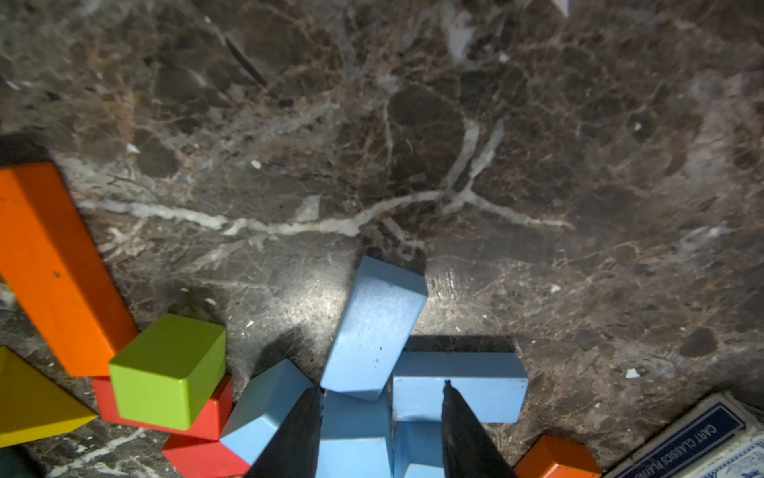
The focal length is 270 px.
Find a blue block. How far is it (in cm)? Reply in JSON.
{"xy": [388, 299], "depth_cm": 10.5}
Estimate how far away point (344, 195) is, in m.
0.105
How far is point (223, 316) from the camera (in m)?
0.128
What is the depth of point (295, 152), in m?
0.099
